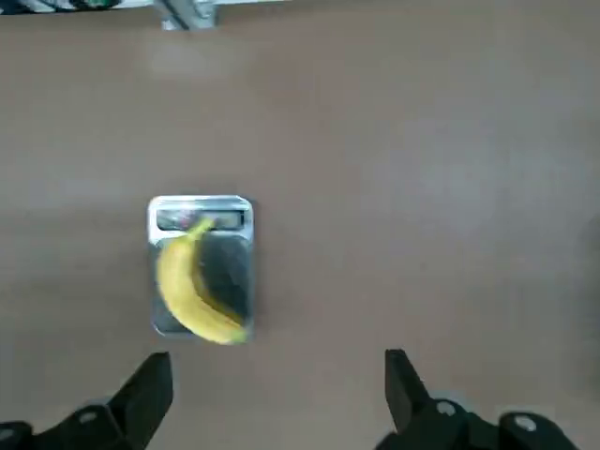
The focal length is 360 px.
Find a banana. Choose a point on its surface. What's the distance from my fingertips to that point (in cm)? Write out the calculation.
Where the fingertips would meet: pixel (281, 353), depth: about 15.6 cm
Banana: pixel (209, 319), depth: about 47.9 cm
Forward = object depth - fingertip depth = 47.9 - 15.6 = 32.3 cm
Right of the fingertips: about -11.3 cm
Down from the fingertips: about 6.8 cm
Distance = sqrt(forward^2 + right^2 + down^2) = sqrt(32.3^2 + (-11.3)^2 + 6.8^2) = 34.9 cm
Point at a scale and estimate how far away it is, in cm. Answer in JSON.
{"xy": [226, 258], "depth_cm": 51.5}
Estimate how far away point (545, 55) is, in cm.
50.5
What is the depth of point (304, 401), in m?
0.535
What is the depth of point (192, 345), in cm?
54.4
